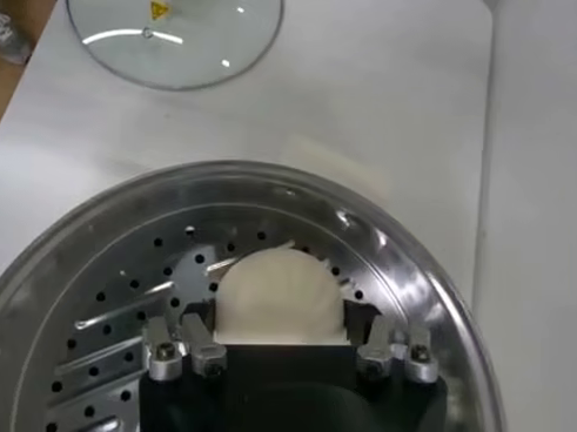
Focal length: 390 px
From where the picture was taken, the carried baozi at [279, 297] is about 225 mm away.
From where the picture was taken, the spot at pixel [516, 396] is about 399 mm away.
From where the picture was taken, the spot at pixel [477, 233] is about 500 mm away.
From where the picture was taken, the spot at pixel [138, 364] is about 259 mm away.
From where the picture was taken, the spot at pixel [61, 36] is about 470 mm away.
